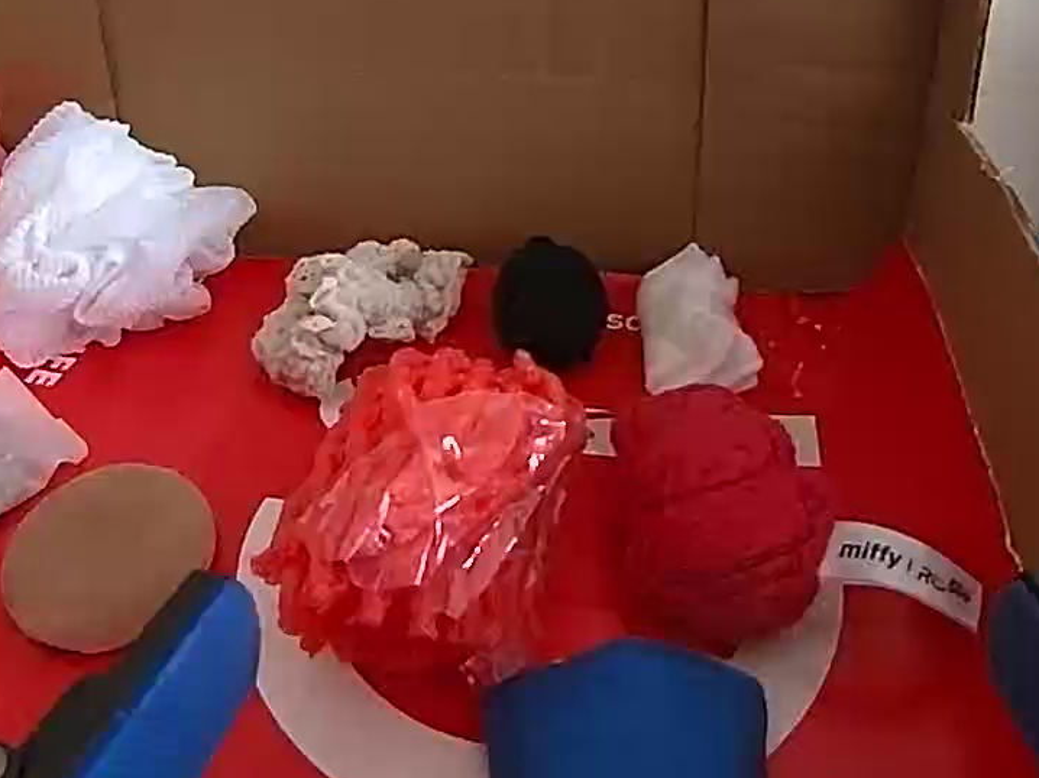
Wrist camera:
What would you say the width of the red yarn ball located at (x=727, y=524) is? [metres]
Maybe 0.044 m.

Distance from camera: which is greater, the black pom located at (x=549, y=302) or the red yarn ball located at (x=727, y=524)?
The black pom is the farther one.

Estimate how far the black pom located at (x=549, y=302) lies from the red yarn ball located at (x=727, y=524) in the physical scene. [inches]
roughly 3.9 in

